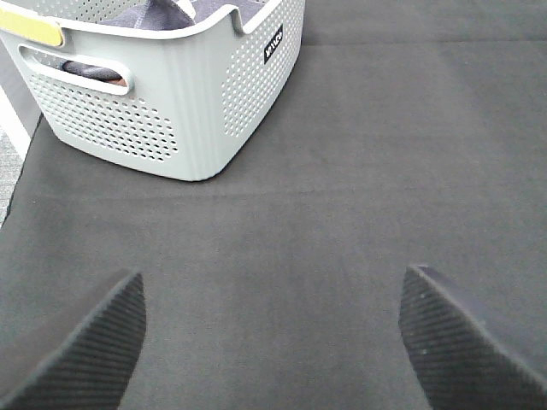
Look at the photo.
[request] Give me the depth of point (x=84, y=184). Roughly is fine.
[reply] It's 0.48m away.
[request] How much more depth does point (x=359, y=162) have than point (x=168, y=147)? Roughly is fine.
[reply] I'd say 0.07m.
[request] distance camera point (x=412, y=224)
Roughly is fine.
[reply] That's 0.45m.
